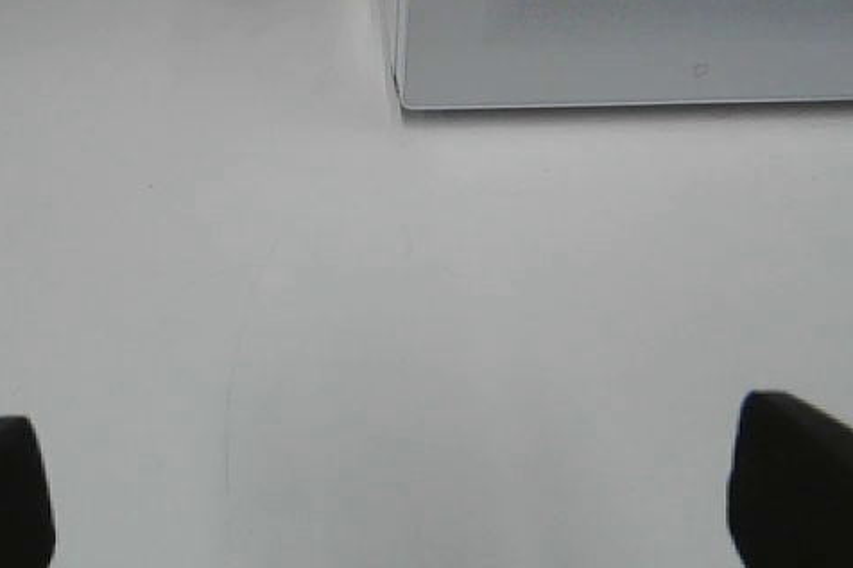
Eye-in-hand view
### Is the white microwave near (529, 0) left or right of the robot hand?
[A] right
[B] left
A

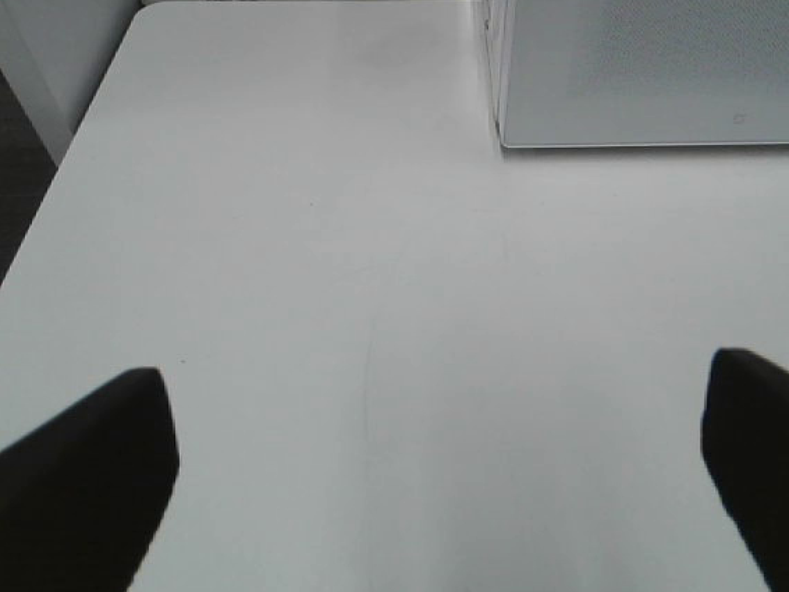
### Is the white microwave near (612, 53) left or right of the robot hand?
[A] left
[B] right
B

